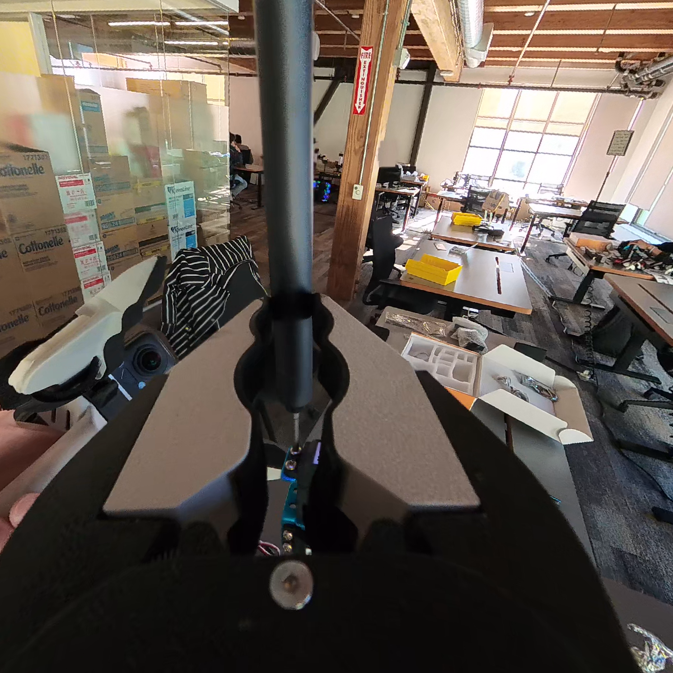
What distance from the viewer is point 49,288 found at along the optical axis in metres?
2.234

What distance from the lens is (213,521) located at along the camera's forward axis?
2.63 inches

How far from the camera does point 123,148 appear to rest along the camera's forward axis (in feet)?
8.148

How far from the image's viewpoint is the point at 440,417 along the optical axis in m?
0.085

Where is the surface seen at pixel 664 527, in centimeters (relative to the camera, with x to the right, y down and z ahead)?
(156.4, 92.0, 198.1)

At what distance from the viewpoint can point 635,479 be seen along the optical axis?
2.243 metres

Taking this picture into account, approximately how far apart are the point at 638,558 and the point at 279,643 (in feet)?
7.856

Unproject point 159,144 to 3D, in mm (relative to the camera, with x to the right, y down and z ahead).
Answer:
(-1471, -1578, 2798)

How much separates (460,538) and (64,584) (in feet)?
0.201

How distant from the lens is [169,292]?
1.638 metres

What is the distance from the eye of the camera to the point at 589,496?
2.078 m

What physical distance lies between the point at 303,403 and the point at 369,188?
3.460 m

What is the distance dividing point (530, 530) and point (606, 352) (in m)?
4.176

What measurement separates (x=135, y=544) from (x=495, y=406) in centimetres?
137.6

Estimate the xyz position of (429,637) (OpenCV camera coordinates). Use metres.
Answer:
(0.011, 0.037, 0.047)

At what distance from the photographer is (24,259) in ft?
6.686

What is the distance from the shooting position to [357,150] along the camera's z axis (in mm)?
3214
